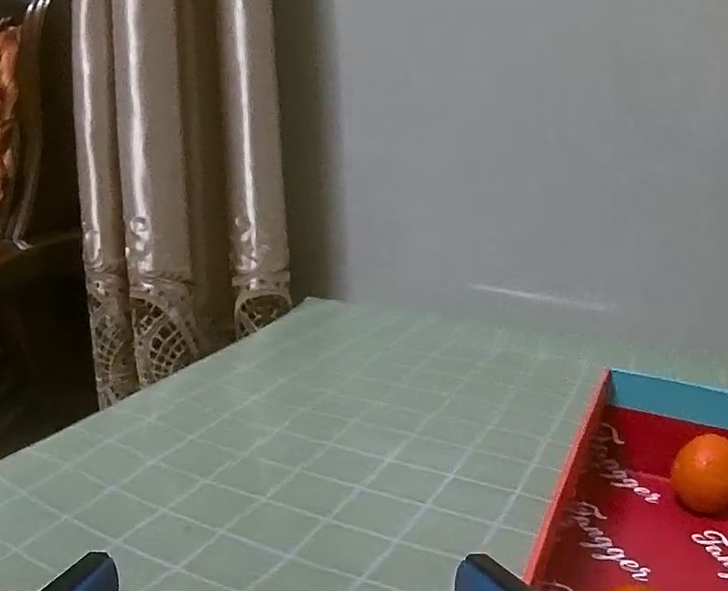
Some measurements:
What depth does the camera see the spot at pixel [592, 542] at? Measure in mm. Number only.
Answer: 294
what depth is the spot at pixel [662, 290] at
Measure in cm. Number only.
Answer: 58.0
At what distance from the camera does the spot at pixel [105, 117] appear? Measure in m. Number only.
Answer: 0.631
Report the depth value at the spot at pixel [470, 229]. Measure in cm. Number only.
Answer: 66.2
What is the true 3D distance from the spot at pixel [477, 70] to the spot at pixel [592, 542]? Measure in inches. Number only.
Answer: 18.2
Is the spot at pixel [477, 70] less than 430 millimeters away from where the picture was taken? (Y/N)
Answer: N
